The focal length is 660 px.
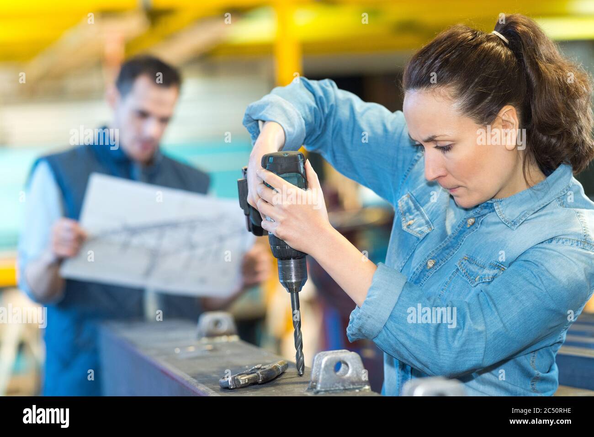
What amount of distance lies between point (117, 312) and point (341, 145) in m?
1.20

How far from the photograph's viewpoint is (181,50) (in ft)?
14.9

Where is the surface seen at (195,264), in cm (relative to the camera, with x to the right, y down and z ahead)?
(-36, 16, 230)

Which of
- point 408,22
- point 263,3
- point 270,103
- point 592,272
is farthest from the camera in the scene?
point 408,22

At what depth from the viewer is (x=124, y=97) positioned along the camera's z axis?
241cm

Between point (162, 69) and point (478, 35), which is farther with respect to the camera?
point (162, 69)

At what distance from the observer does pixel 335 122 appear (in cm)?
136

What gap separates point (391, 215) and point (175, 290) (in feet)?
8.42

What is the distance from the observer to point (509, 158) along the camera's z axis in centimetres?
108

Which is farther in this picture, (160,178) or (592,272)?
(160,178)

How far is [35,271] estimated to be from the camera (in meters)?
2.13

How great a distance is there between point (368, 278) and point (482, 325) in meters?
0.17

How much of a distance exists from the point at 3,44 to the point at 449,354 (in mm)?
4657

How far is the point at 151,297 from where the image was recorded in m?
2.29

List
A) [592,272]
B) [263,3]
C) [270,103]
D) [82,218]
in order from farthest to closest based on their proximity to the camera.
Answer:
[263,3], [82,218], [270,103], [592,272]

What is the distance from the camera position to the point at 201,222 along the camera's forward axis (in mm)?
2352

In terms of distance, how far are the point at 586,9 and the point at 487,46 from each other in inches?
185

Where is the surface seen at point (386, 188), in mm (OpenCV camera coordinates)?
(185, -62, 1359)

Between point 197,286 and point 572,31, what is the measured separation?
430 cm

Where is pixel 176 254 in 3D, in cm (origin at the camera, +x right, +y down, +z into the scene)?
(-42, 13, 229)

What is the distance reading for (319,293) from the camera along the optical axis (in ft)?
10.4

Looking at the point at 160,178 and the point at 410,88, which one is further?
the point at 160,178

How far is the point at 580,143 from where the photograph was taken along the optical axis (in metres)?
1.10
